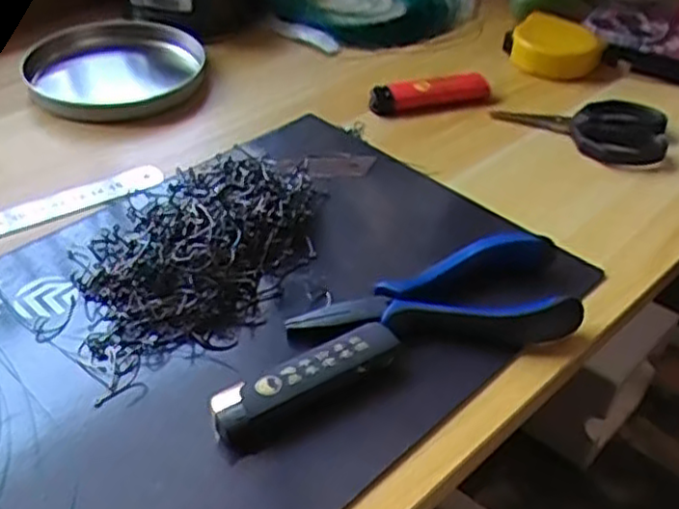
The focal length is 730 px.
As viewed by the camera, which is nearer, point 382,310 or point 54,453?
point 54,453

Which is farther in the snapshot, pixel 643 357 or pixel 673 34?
pixel 643 357

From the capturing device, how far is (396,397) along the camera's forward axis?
0.930 feet

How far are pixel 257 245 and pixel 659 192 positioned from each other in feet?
0.767

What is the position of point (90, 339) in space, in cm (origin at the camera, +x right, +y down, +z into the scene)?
(-10.3, 3.5, 29.8)

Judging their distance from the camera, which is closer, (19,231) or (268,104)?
(19,231)

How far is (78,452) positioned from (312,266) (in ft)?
0.429

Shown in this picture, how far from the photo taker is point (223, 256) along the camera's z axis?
30.9cm

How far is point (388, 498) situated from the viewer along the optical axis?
248 mm

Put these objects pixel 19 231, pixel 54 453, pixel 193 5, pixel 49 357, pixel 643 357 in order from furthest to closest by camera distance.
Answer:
pixel 643 357 > pixel 193 5 > pixel 19 231 > pixel 49 357 > pixel 54 453

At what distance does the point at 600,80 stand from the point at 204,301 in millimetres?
344

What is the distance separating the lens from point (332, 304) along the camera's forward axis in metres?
0.312

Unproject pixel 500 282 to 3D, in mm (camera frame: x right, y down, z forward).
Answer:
(74, 13, 335)

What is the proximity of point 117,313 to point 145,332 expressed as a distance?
0.62 inches

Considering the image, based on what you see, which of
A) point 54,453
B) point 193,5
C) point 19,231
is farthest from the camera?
point 193,5

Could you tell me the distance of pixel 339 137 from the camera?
0.427 metres

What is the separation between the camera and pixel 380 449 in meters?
0.267

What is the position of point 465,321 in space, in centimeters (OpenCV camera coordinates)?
(5.2, 2.8, 30.1)

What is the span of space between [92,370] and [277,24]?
330 mm

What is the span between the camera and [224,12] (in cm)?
51.4

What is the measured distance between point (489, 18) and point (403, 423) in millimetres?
383

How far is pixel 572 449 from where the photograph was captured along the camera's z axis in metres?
1.186

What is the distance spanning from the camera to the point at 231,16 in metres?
0.516
